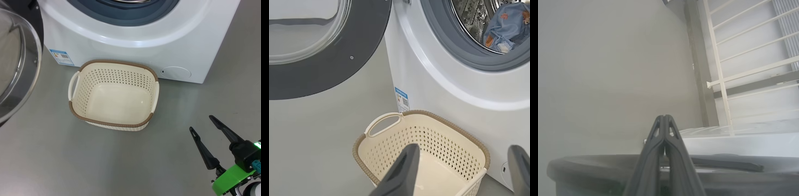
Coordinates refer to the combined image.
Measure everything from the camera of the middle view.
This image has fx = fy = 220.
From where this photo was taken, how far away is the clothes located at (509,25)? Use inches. 18.7 inches
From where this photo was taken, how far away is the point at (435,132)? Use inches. 23.1 inches
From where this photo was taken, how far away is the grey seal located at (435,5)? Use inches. 19.2 inches
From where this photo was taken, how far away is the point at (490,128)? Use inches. 17.5 inches
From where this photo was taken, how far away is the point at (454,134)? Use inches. 21.0 inches
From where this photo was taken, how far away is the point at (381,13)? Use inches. 20.5 inches
